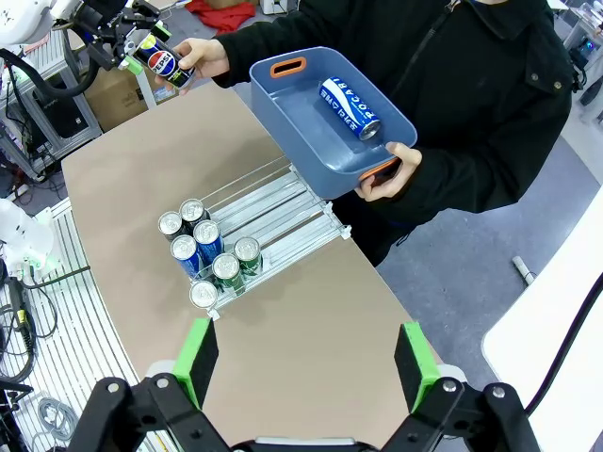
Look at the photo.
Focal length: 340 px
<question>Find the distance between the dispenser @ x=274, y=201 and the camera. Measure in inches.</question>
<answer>32.9</answer>
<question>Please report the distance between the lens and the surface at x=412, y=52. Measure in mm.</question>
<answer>562</answer>
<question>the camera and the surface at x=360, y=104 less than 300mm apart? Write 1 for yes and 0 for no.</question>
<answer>0</answer>
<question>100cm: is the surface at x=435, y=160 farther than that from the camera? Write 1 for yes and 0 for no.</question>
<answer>0</answer>
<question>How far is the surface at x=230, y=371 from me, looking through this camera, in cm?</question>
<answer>67.4</answer>
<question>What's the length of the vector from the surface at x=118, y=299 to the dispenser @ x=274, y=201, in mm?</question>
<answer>455</answer>
